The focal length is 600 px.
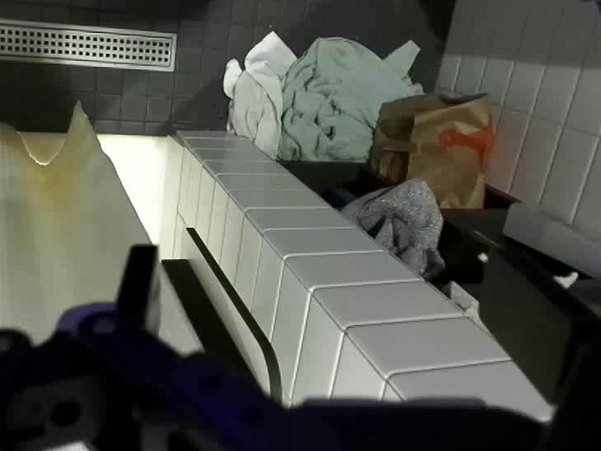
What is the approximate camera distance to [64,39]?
42.18 inches

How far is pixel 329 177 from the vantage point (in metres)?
1.253

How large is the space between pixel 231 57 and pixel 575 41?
625mm

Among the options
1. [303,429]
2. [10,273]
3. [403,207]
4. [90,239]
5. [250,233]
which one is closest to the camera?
[303,429]

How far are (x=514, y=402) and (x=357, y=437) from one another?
494 mm

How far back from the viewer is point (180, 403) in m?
0.086

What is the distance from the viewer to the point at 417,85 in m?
1.409

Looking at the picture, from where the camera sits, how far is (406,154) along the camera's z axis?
121.6 cm

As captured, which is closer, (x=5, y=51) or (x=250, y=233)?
(x=250, y=233)

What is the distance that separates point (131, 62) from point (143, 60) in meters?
0.023

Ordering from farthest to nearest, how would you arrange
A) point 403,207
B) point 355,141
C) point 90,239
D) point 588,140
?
point 355,141
point 588,140
point 403,207
point 90,239

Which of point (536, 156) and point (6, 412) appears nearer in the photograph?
point (6, 412)

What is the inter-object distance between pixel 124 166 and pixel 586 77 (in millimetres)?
869

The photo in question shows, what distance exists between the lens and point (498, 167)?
4.183ft

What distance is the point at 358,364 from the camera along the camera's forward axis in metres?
0.581

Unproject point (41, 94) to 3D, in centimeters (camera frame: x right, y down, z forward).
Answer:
(-49.7, -25.3, 109.6)

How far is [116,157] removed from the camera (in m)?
1.216

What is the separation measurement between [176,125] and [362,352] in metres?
0.817

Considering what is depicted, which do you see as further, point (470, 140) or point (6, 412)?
point (470, 140)

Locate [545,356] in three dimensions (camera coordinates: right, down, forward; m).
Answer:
(0.052, 0.028, 0.141)

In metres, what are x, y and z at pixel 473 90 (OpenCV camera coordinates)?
(0.364, -0.289, 1.347)

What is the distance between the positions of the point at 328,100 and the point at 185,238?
422 mm

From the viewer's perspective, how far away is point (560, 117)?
1.144 metres
